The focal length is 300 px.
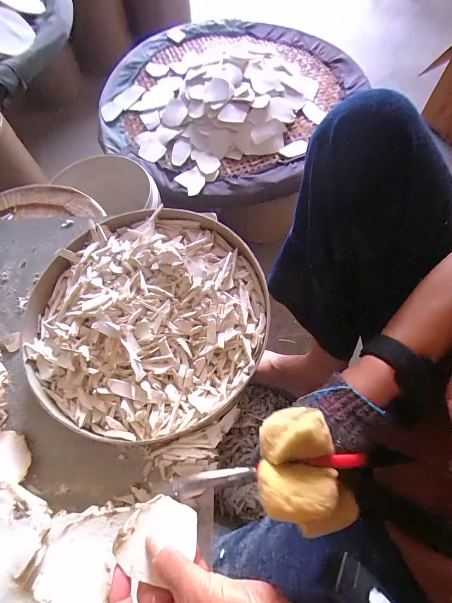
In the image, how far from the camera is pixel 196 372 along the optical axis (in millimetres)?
364

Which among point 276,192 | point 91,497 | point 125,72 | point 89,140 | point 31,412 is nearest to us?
point 91,497

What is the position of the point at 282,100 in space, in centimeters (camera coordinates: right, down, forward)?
(15.2, -54.5, 81.4)

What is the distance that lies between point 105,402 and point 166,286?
0.511 ft

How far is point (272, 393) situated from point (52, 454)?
1.594 feet

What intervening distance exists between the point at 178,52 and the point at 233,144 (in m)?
0.543

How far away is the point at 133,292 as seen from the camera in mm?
380

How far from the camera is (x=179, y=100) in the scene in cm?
91.4

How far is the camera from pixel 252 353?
0.358 metres

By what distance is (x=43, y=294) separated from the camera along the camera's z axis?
41.4cm

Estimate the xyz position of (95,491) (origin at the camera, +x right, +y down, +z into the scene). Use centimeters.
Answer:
(-14.4, 20.9, 33.2)

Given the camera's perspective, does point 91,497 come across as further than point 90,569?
Yes

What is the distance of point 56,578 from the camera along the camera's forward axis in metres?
0.268

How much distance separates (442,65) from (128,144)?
1.079 m

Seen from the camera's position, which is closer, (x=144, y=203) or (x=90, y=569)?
(x=90, y=569)

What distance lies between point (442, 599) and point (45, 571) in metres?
0.367

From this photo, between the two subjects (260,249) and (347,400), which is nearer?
(347,400)

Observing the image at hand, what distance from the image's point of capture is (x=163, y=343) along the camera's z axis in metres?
0.364

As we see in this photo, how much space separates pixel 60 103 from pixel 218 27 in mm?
631

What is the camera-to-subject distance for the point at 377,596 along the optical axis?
21.4 cm

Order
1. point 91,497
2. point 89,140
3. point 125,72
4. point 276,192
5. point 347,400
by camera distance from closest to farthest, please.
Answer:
1. point 347,400
2. point 91,497
3. point 276,192
4. point 125,72
5. point 89,140

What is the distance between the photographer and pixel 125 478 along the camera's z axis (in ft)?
1.099

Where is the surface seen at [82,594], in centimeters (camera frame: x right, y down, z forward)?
(-12.6, 25.7, 26.4)
